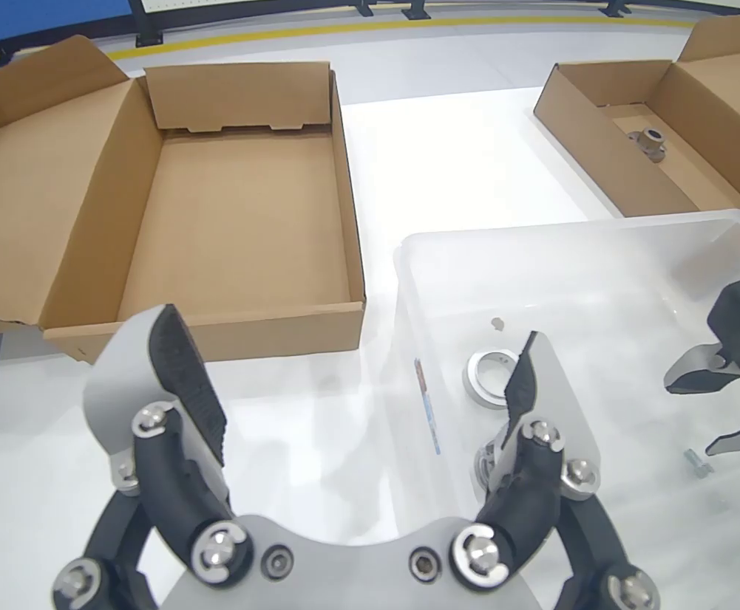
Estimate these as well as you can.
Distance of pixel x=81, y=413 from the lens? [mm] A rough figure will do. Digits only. 234
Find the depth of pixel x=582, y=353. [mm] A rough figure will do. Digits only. 312
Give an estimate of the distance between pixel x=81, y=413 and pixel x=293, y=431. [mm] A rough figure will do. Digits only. 161
